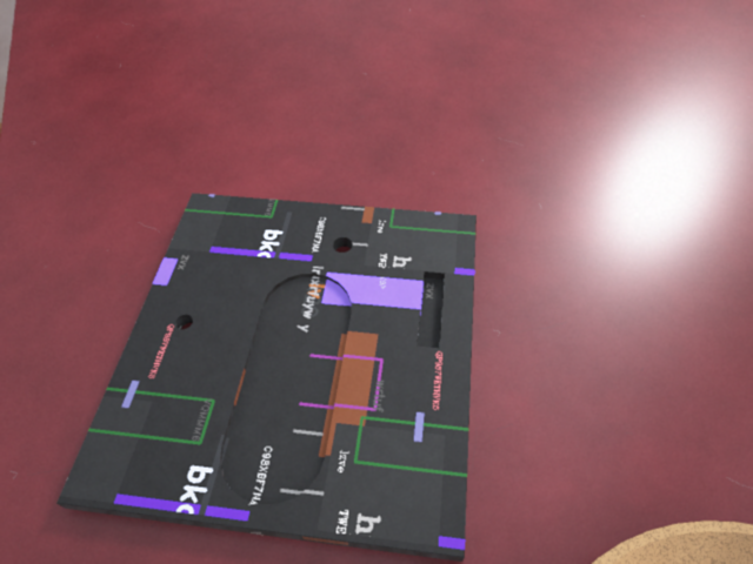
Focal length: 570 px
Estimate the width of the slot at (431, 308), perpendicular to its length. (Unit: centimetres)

1.3 centimetres

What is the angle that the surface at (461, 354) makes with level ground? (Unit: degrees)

0 deg

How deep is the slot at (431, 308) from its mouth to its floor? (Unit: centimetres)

0.7 centimetres

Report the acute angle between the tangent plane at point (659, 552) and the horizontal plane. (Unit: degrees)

32 deg

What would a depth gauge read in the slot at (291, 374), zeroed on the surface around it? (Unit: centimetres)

0.4 centimetres

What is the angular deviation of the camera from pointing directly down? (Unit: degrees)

36 deg

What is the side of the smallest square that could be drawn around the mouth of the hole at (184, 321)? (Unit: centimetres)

1.0 centimetres

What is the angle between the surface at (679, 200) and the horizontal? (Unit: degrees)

0 deg

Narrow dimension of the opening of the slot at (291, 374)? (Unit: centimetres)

5.2 centimetres

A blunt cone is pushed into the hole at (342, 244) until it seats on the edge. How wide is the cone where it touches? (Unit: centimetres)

1.3 centimetres

